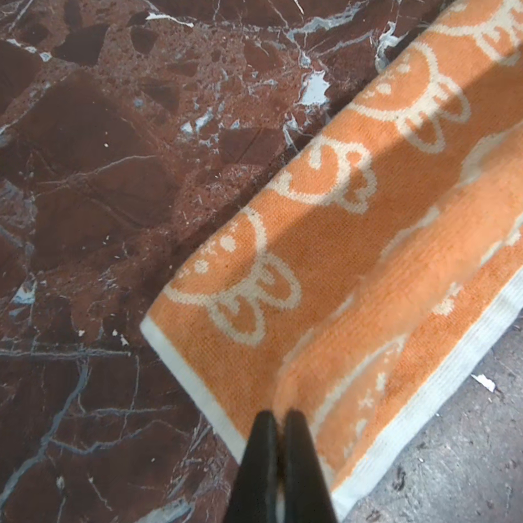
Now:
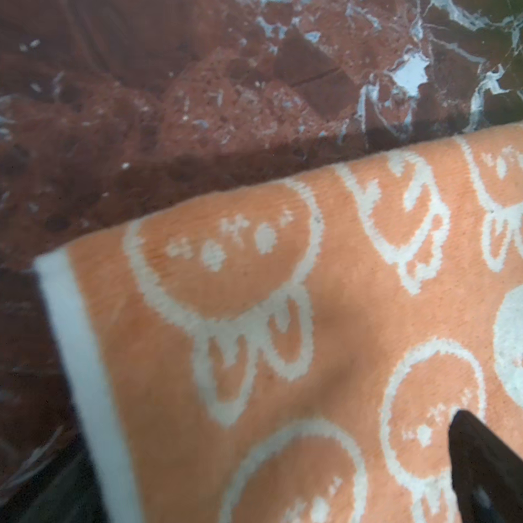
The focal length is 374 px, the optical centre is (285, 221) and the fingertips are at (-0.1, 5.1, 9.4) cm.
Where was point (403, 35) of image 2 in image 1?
[295, 71]
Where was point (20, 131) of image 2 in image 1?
[120, 280]
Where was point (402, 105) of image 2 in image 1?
[318, 114]
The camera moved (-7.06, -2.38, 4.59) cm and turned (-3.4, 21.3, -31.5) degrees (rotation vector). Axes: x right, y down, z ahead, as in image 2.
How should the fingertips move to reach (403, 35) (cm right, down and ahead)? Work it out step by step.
Match in image 1: (295, 71)
Lens distortion: small
With the camera's turn undone = (295, 71) rotated by (3.4, -21.3, 31.5) degrees = (246, 33)
Shift in x = 246 - 403 = -157 px
Pixels from centre = 246 - 285 = -39 px
Depth = (focal length * move right - pixels from centre * move ahead) / shift = (374 * (-7.06) - (-39) * 4.59) / (-157) = (-2640.44 - (-179.01)) / (-157) = -2461.43 / (-157) = 15.7 cm
Right of the camera ≈ 5.0 cm
Down from the camera ≈ -7.3 cm
Offset = (right, down, depth) - fingertips = (5.0, -7.3, 15.7) - (-0.1, 5.1, 9.4) = (5.1, -12.4, 6.3) cm
Between the fingers? no
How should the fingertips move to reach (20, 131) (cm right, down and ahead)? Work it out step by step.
Match in image 1: (120, 280)
Lens distortion: small
With the camera's turn undone = (120, 280) rotated by (3.4, -21.3, 31.5) degrees = (-86, 104)
Shift in x = -86 - 20 = -106 px
Pixels from centre = -86 - 285 = -371 px
Depth = (focal length * move right - pixels from centre * move ahead) / shift = (374 * (-7.06) - (-371) * 4.59) / (-106) = (-2640.44 - (-1702.89)) / (-106) = -937.55 / (-106) = 8.8 cm
Right of the camera = (x - centre x) * depth / focal length = (20 - 285) * 8.8 / 374 = -6.2 cm
Down from the camera = (y - centre y) * depth / focal length = (131 - 221) * 8.8 / 374 = -2.1 cm
Offset = (right, down, depth) - fingertips = (-6.2, -2.1, 8.8) - (-0.1, 5.1, 9.4) = (-6.1, -7.2, -0.6) cm
Between the fingers? no
